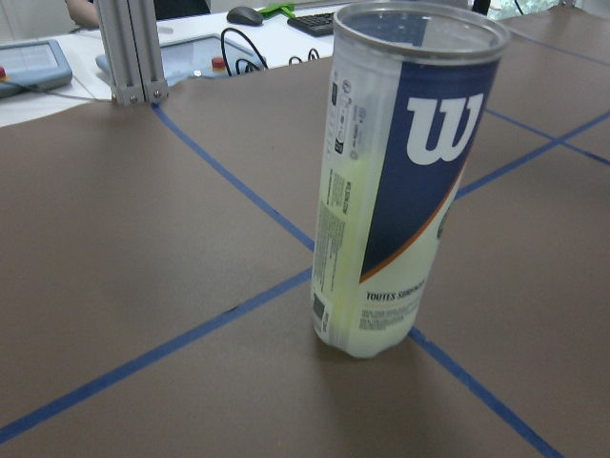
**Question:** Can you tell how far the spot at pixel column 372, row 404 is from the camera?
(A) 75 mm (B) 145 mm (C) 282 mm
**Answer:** C

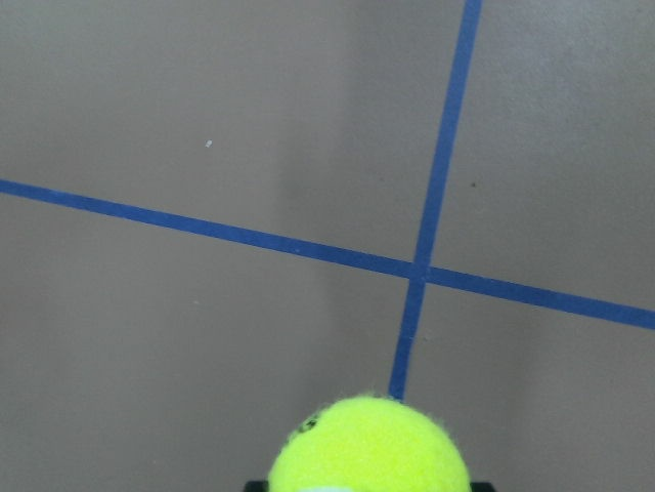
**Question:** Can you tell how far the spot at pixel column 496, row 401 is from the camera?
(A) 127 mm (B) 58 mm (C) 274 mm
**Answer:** C

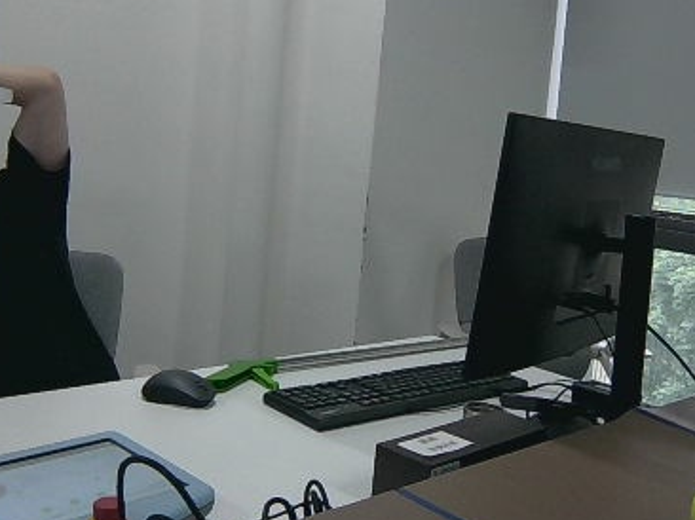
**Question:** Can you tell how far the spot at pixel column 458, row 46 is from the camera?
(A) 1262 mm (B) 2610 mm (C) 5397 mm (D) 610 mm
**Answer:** B

